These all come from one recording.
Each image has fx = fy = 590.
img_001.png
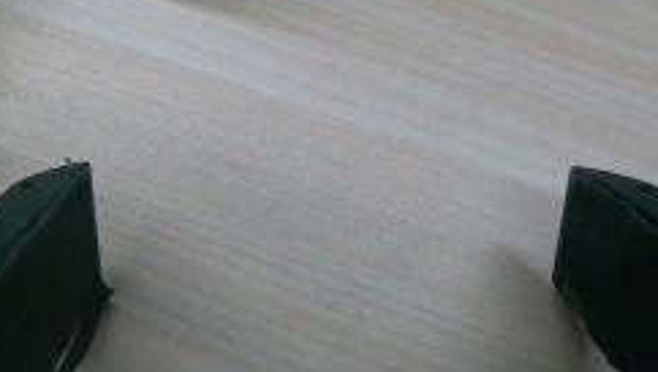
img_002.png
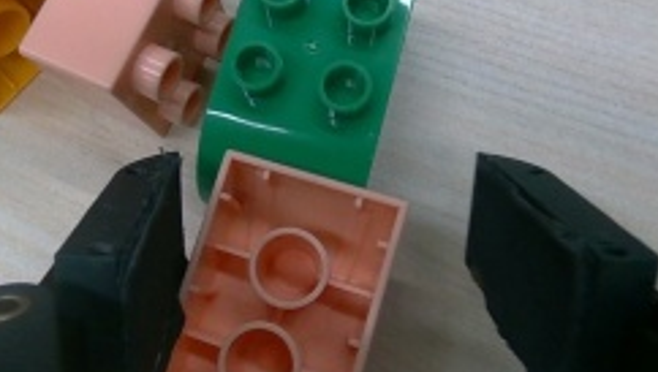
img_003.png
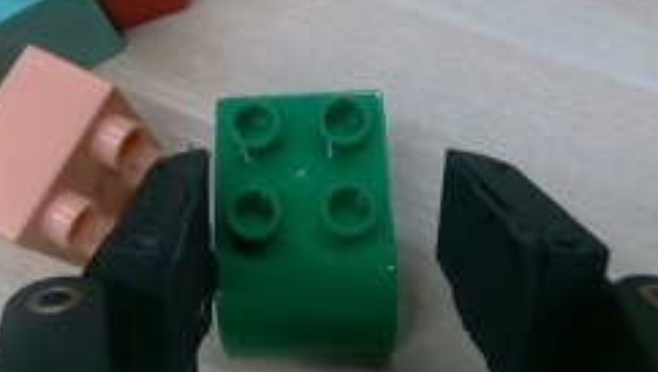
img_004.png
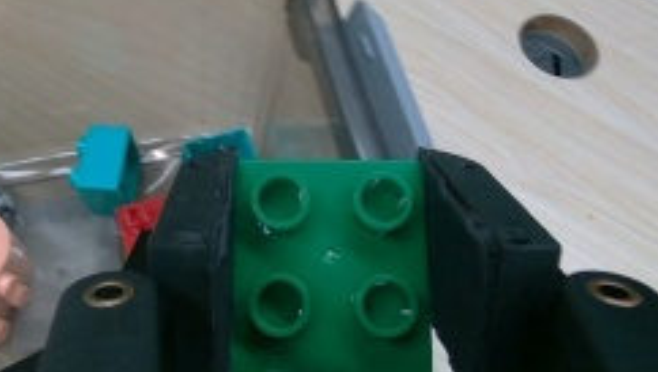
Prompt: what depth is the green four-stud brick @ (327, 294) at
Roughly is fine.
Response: 92 millimetres from the camera.

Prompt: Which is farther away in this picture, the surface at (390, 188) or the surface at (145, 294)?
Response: The surface at (390, 188) is the farther one.

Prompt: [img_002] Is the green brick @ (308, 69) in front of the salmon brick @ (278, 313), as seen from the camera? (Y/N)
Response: N.

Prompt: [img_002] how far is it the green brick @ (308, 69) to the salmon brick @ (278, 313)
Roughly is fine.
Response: About 46 millimetres.

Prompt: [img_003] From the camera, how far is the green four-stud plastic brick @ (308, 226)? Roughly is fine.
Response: 89 millimetres or so.

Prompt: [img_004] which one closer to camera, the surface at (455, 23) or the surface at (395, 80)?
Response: The surface at (395, 80).

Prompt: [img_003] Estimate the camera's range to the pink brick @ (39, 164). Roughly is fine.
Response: I'd estimate 95 millimetres.

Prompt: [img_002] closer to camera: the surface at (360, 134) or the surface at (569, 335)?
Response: The nearer one is the surface at (569, 335).

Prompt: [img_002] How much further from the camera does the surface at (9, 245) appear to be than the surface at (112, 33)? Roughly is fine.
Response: 26 millimetres.

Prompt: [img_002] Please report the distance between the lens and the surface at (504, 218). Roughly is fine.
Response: Depth: 85 millimetres.

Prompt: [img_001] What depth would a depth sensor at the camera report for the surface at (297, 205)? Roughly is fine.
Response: Close to 111 millimetres.

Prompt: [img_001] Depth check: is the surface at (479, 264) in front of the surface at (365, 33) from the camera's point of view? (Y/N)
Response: Y.

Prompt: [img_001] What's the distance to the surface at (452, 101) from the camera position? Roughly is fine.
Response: The surface at (452, 101) sits about 124 millimetres away.

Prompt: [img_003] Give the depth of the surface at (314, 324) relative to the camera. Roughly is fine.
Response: That's 92 millimetres.

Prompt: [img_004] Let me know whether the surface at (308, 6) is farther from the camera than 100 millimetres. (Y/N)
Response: Y.

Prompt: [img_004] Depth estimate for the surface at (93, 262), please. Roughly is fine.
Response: I'd say 268 millimetres.

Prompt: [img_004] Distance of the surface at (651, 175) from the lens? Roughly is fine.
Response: Close to 342 millimetres.

